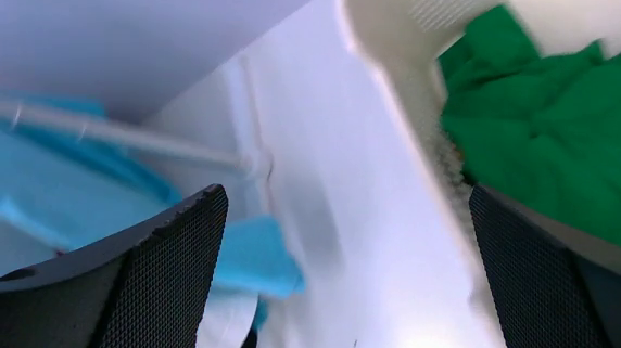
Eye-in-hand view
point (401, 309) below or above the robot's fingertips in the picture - Below.
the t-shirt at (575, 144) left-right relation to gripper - Right.
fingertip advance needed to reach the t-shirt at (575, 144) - 4.4in.
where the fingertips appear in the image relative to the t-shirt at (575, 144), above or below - Below.
